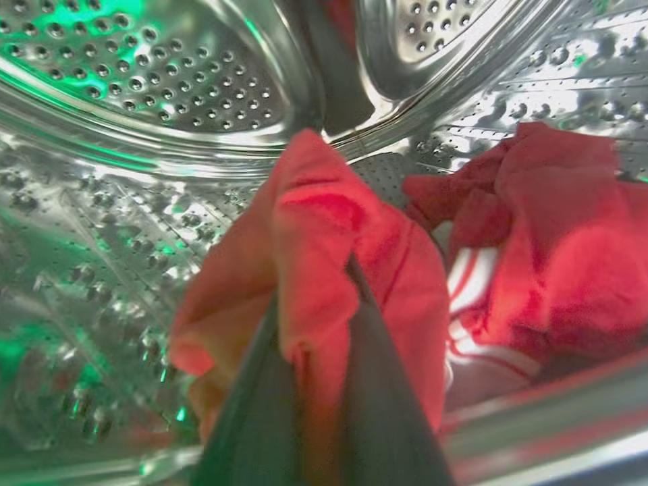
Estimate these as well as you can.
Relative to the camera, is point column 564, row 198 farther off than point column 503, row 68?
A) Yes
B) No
B) No
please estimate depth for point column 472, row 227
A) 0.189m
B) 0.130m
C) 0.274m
A) 0.189m
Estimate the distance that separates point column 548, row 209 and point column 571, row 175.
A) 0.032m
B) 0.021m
A) 0.032m
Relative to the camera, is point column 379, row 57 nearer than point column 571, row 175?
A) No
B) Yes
A) No
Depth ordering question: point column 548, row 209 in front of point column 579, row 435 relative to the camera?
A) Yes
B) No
B) No
